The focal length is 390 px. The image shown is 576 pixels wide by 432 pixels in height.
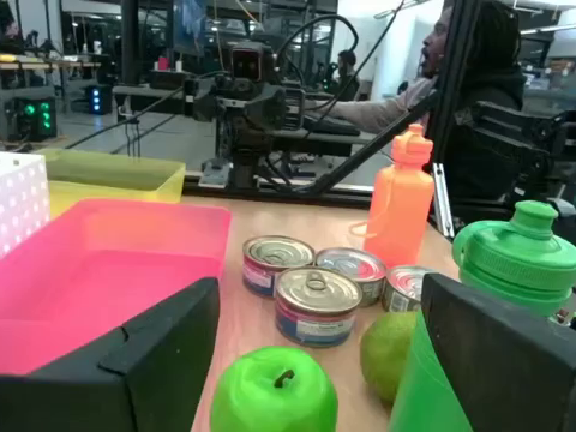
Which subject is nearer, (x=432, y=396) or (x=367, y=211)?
(x=432, y=396)

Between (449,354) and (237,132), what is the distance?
2.061 ft

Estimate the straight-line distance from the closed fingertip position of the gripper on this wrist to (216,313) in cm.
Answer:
2.9

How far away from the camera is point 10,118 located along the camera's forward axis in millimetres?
3793

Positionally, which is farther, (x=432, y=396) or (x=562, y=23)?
(x=562, y=23)

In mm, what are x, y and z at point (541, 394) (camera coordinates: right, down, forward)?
(41, 29, 63)

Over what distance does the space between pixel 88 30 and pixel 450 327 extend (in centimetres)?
524.1

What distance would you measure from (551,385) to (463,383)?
0.090 ft

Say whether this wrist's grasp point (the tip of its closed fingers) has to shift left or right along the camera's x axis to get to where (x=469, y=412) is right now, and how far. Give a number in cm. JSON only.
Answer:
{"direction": "right", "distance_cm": 3.1}

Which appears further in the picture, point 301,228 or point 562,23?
point 562,23

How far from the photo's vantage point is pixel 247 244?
461 mm

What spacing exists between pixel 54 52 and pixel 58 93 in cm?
43.3

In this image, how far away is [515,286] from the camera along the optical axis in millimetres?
174

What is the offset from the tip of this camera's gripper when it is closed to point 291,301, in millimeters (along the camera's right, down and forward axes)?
(-6, 58, 247)

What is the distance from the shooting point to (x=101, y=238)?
48.4 cm

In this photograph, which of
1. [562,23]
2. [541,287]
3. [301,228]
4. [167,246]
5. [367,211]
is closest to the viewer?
[541,287]

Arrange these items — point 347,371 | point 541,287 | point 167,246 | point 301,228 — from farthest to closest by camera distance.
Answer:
1. point 301,228
2. point 167,246
3. point 347,371
4. point 541,287

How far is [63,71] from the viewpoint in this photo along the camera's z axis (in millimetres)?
4328

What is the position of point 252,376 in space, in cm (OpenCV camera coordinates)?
(-2.1, 9.4, 22.7)

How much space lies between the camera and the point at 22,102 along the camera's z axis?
3815 millimetres

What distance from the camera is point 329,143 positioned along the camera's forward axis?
117.6 centimetres

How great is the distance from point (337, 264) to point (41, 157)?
1.154 feet

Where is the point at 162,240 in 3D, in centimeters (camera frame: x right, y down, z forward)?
(-16.1, 3.2, 49.8)

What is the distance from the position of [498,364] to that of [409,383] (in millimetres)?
154

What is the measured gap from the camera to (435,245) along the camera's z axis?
63.2 cm

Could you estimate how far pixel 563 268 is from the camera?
17.0cm

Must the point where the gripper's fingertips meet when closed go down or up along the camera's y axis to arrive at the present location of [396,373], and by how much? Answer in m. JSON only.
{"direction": "down", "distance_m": 0.098}
